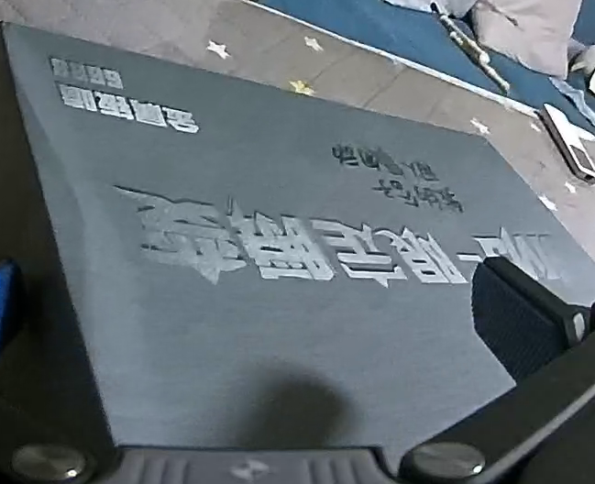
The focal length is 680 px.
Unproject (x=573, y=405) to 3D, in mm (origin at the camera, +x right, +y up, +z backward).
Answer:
(34, -21, -78)

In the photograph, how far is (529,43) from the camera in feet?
8.23

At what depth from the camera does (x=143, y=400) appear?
120mm

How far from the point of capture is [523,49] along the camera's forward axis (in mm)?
2490

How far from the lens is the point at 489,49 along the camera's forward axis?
7.672ft

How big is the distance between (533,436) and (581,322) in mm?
44

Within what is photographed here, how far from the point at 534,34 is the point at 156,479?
2780 millimetres

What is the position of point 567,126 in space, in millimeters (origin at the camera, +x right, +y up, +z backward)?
(402, 157, -950)

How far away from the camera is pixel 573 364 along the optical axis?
0.09 m

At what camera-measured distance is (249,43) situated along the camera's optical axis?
2.024 feet

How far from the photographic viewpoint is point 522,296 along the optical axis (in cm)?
12.8

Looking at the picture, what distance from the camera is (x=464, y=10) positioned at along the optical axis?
2353 mm

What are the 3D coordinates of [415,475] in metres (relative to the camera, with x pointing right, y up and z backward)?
(0.012, -0.024, -0.066)

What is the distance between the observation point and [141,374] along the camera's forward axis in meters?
0.12
